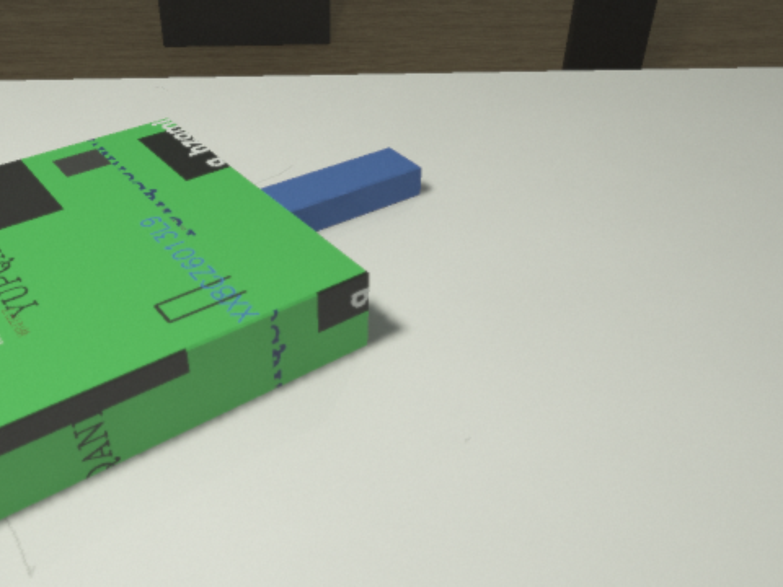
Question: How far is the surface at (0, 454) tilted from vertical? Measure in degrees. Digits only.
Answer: 0

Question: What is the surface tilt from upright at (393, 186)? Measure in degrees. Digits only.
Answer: 1

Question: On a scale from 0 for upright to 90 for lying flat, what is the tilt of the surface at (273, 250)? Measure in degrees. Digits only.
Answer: 90

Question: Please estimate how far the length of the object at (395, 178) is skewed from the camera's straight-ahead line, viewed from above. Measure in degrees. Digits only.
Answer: 51

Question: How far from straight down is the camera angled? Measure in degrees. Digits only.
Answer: 53

